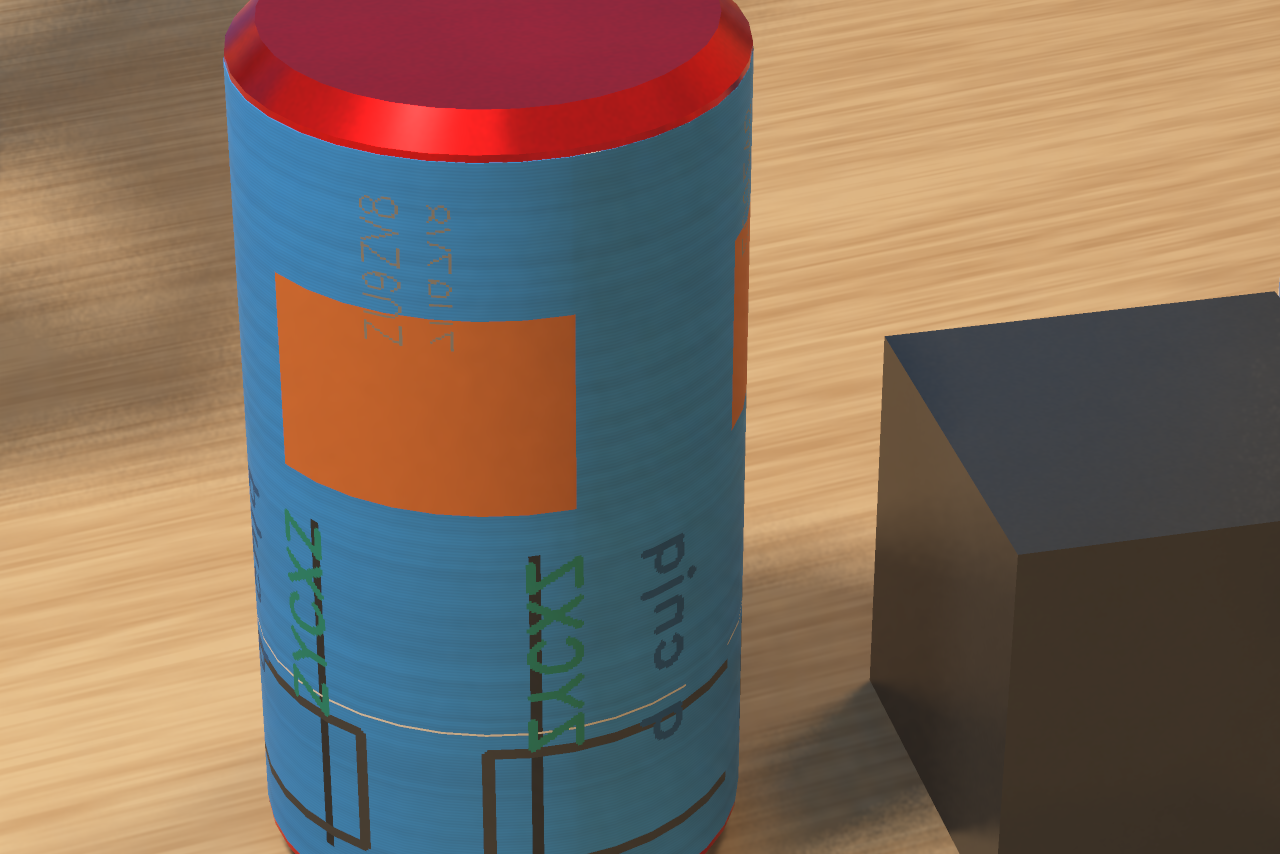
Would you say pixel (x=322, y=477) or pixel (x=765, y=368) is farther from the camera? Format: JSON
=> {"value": "pixel (x=765, y=368)"}
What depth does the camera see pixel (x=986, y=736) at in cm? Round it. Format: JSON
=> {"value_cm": 48}
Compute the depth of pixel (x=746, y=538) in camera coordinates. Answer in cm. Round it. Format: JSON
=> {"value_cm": 57}
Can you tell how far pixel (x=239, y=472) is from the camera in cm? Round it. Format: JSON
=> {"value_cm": 59}
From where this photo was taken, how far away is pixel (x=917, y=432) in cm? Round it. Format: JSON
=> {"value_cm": 50}
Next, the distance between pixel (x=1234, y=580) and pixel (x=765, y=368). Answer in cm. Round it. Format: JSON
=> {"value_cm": 16}
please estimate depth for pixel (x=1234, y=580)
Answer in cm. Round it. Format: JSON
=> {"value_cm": 47}
